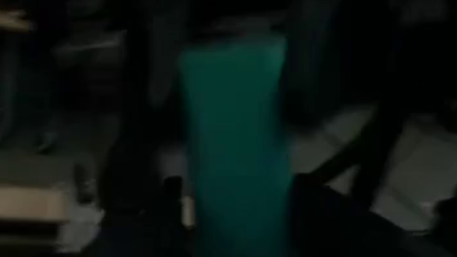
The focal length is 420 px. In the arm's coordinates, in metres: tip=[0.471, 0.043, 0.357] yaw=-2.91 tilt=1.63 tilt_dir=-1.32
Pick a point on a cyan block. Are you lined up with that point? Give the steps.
Cyan block: pixel (236, 196)
Going straight down, the gripper lands at: (236, 195)
Offset right in the image: about -0.001 m
Offset up in the image: about -0.010 m
Image right, in the arm's axes = (cos(yaw), sin(yaw)) = (cos(-2.91), sin(-2.91)) = (-0.973, -0.230)
Image up, in the arm's axes = (-sin(yaw), cos(yaw)) = (0.230, -0.973)
Move = offset right * image right + offset up * image up = -0.001 * (-0.973, -0.230) + (-0.010) * (0.230, -0.973) = (-0.001, 0.010) m
Goal = tip + move = (0.471, 0.043) + (-0.001, 0.010) = (0.470, 0.053) m
Length of the move = sqrt((-0.001)^2 + 0.010^2) = 0.010 m
Lined up (within 0.02 m)? 0.010 < 0.02, so yes
